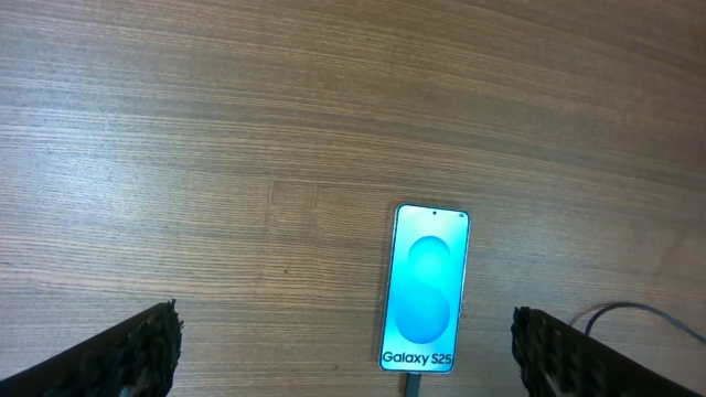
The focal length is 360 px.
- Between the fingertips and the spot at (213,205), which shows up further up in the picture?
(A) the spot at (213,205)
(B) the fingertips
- A
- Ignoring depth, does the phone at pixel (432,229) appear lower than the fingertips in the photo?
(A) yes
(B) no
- B
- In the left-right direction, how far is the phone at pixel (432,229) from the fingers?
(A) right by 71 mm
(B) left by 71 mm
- A
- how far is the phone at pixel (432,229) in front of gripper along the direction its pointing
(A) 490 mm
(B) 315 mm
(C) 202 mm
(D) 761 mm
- C
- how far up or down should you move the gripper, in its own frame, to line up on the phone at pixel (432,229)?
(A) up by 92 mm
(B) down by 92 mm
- B
